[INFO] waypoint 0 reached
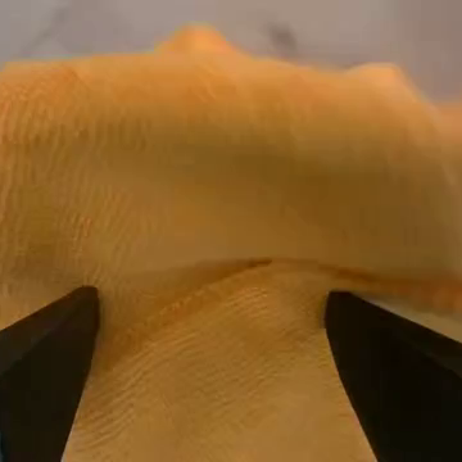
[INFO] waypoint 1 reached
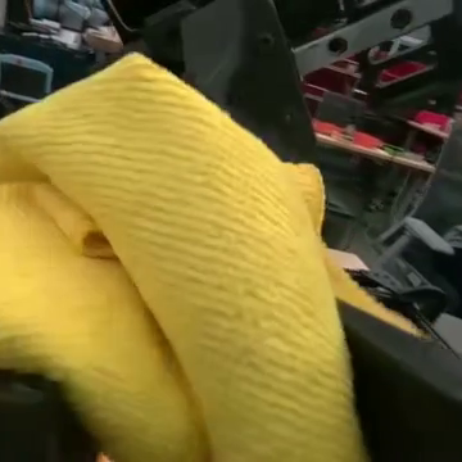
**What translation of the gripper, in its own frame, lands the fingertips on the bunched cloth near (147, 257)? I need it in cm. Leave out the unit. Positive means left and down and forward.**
[1.5, -2.8, -3.2]

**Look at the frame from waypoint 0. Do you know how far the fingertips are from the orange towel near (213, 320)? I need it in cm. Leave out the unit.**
0.6

